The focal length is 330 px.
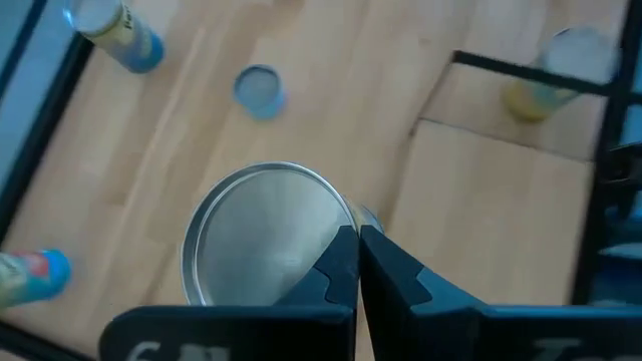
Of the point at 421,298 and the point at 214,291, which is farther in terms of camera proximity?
the point at 214,291

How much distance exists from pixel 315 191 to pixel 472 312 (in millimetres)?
87

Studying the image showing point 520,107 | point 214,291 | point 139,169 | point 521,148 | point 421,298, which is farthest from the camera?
point 139,169

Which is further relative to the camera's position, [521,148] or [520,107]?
[520,107]

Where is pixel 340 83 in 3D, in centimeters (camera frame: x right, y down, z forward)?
(2.3, -13.8, 44.8)

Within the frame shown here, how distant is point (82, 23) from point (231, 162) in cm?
23.7

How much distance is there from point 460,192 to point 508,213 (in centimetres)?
5.5

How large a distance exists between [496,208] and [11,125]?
2.308ft

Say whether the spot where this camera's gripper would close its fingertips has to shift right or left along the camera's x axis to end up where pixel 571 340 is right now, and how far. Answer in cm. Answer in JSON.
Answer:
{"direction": "right", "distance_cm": 1.7}

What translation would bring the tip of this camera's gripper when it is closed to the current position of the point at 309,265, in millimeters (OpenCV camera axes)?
(-15, 10, 7)

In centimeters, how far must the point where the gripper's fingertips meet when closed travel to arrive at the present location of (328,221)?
1.3

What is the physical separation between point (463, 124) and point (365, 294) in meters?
0.392

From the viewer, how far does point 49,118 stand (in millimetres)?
464

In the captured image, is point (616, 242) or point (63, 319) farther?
point (63, 319)

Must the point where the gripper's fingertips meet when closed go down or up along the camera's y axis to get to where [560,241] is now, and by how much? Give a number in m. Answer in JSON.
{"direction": "down", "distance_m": 0.043}

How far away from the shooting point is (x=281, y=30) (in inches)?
18.47

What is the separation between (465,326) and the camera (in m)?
0.039

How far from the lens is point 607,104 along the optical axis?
413 mm

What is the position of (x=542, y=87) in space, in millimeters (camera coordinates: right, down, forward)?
(242, -106, 356)

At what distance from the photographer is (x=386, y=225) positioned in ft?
1.340

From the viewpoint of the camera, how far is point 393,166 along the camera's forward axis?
0.422 meters

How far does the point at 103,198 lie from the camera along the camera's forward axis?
0.447m

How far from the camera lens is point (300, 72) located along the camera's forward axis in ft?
1.495

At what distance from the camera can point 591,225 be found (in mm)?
374

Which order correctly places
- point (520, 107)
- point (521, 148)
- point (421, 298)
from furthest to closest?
point (520, 107) → point (521, 148) → point (421, 298)

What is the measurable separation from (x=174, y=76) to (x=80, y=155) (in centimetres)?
17.5

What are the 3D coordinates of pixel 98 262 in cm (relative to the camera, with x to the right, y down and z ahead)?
(-30.3, 10.6, 43.3)
